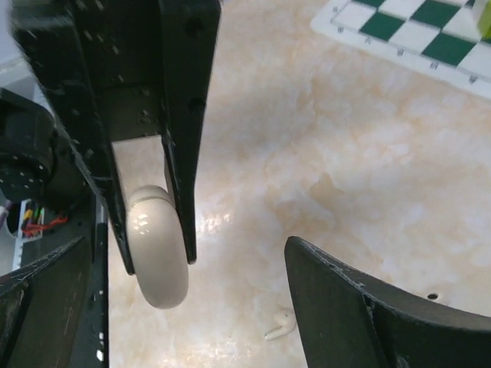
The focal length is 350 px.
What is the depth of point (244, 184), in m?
0.38
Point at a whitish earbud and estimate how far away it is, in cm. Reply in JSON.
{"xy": [153, 222], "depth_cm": 14.3}
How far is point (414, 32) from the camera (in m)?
0.38
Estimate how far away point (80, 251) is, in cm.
13.2
